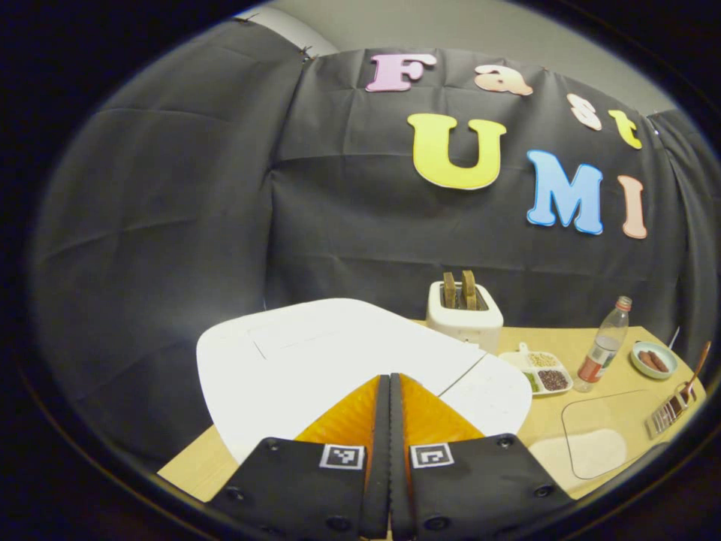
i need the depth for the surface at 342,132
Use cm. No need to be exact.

about 74 cm

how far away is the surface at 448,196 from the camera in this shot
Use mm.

about 679 mm

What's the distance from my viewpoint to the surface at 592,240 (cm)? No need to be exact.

about 54 cm

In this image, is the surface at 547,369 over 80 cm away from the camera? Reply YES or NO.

NO

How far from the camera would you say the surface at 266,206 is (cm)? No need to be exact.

about 84 cm

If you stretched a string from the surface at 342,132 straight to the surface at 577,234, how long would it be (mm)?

about 938 mm

